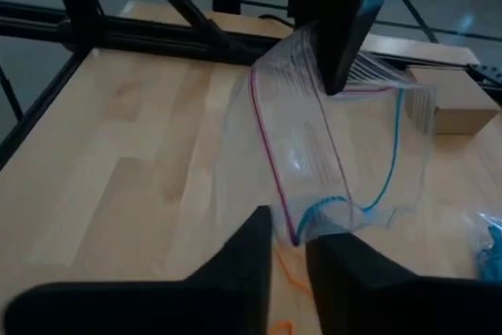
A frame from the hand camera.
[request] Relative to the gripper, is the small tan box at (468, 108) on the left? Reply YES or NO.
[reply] NO
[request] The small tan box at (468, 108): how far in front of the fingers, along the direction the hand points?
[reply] 339 millimeters
